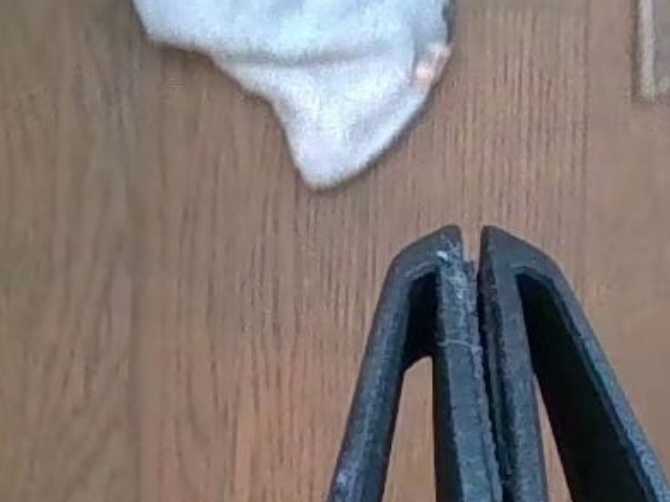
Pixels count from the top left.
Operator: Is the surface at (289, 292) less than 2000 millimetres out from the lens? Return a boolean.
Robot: true
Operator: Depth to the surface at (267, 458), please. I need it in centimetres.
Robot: roughly 62.7 centimetres
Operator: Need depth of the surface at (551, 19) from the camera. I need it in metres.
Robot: roughly 0.642 metres
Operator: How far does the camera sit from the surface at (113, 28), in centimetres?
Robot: roughly 64.6 centimetres
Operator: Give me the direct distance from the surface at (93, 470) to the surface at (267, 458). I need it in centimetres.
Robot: roughly 9.8 centimetres
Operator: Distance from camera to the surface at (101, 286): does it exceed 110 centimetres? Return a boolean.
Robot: false
